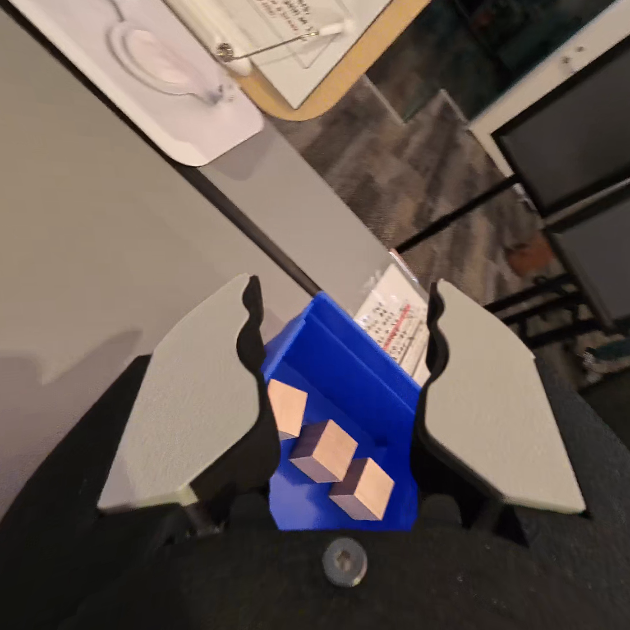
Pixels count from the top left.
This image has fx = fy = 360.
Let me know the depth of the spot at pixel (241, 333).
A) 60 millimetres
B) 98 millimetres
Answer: B)
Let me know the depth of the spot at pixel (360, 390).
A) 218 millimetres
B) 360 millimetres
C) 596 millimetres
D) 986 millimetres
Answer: B)
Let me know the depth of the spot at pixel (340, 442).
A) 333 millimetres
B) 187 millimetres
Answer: A)
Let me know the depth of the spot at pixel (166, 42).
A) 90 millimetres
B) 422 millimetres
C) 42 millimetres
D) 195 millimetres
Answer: B)
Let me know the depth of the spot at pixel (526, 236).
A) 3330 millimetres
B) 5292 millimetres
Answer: A)
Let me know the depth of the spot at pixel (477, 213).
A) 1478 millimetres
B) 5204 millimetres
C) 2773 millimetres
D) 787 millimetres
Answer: C)
